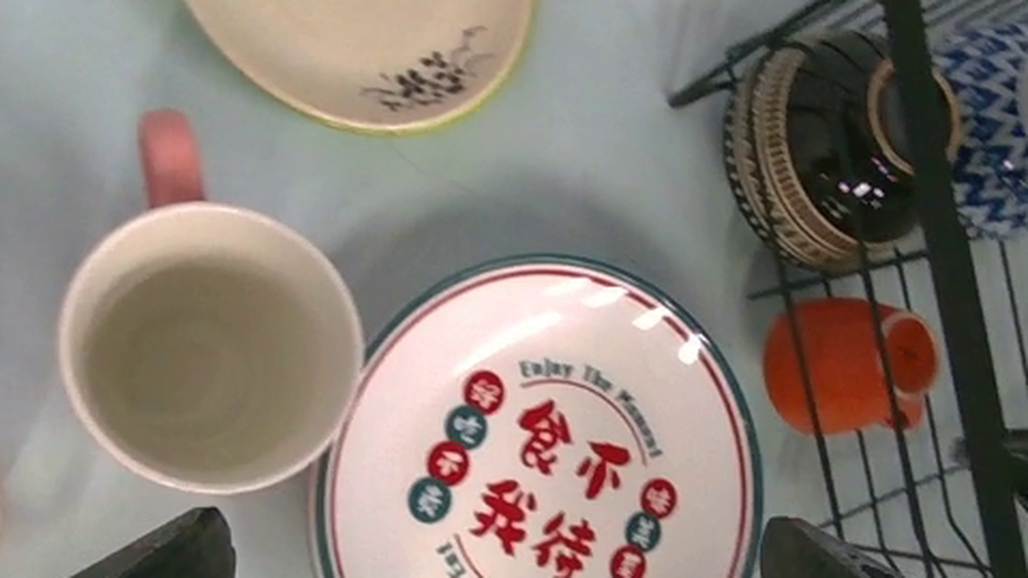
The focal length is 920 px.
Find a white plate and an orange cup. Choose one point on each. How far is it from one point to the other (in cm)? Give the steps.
White plate: pixel (360, 3), depth ≈ 37.1 cm
Orange cup: pixel (834, 388), depth ≈ 39.5 cm
Gap across the image ≈ 25.3 cm
Depth gap = 39.5 − 37.1 = 2.4 cm
Straight-line distance = √(gap across the image² + depth gap²) = √(25.3² + 2.4²) = 25.4 cm
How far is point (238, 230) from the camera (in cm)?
26.8
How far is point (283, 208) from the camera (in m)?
0.364
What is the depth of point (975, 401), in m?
0.308
